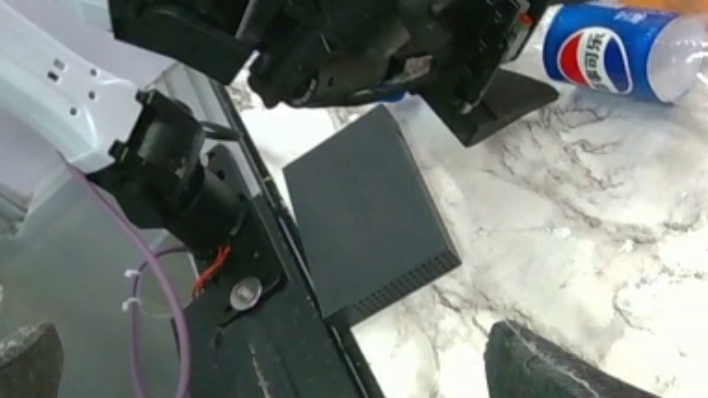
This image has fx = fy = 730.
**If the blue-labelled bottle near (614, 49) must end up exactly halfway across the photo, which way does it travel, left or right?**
Left

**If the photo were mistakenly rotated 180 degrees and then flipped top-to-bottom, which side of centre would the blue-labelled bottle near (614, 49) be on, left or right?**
Left

